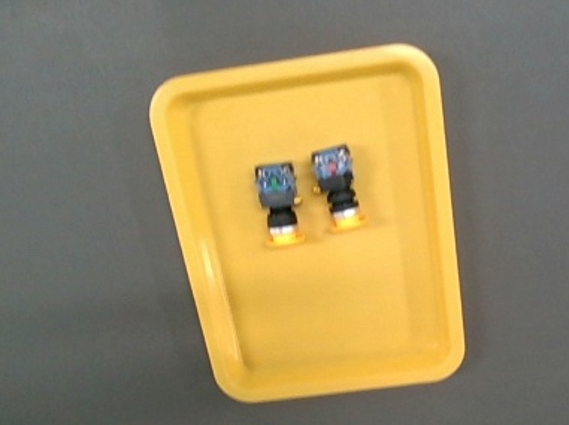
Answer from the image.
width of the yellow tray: 262mm
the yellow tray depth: 613mm
